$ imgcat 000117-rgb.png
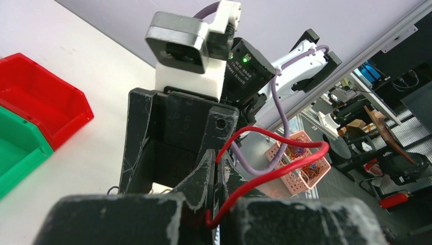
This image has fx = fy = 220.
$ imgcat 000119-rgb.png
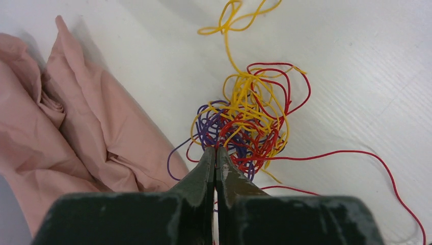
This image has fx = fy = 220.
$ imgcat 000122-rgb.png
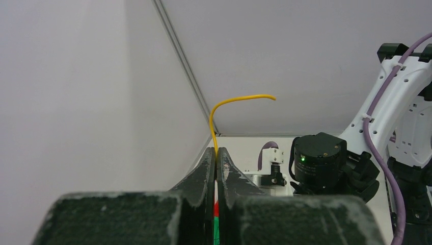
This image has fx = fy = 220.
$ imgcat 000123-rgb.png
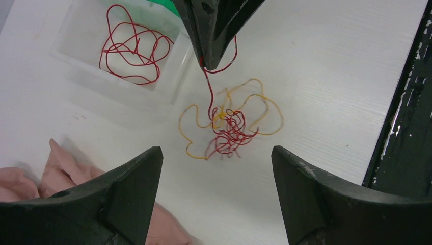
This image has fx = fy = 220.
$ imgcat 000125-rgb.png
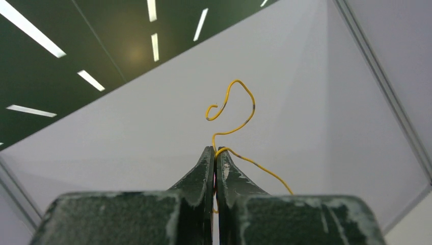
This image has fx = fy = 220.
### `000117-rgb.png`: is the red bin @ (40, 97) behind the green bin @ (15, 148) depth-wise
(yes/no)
yes

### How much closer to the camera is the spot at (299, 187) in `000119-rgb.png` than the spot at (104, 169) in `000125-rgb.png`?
15.3 in

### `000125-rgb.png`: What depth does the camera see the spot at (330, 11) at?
32.6 in

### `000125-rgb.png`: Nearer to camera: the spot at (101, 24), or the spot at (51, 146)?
the spot at (51, 146)

